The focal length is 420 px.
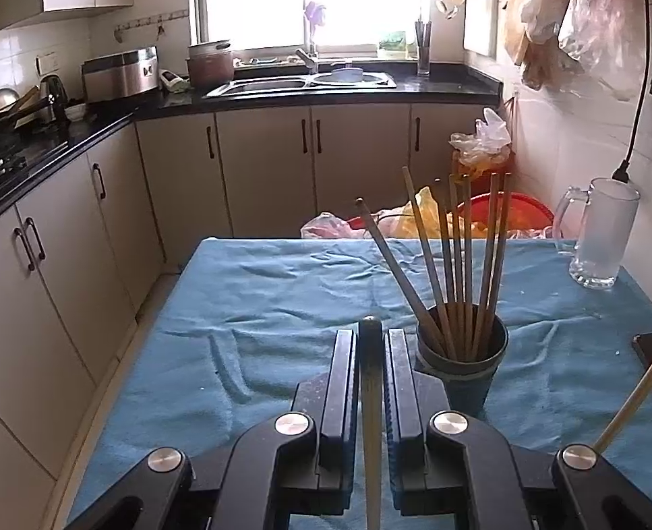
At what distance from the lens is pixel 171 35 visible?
1.778 metres

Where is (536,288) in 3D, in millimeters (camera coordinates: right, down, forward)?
(301, 38, 544)

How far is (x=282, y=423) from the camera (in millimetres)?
82

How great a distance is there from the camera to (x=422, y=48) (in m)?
1.688

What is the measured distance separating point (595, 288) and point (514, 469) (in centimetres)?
59.3

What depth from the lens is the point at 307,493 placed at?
0.071 metres

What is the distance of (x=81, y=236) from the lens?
3.911 feet

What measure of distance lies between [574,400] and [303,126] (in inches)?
53.02

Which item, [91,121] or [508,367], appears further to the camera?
[91,121]

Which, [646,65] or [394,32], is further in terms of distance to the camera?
[394,32]

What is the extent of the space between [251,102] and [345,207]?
56.4 centimetres

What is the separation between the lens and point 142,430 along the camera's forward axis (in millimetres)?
378

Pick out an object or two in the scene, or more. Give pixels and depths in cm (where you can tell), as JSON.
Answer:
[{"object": "blue cloth", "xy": [253, 299], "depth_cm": 56.1}, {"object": "dark round cup", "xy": [462, 359]}, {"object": "clear glass mug", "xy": [604, 234]}, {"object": "single chopstick", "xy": [371, 460], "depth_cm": 13.0}, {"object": "red basin", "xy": [516, 214]}]

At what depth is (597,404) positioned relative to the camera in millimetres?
364

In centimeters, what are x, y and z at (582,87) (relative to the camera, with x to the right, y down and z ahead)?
(61.2, -42.4, 79.5)

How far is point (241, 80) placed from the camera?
5.927 feet

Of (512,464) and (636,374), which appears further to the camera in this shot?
(636,374)

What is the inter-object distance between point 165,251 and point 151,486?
75.96 inches
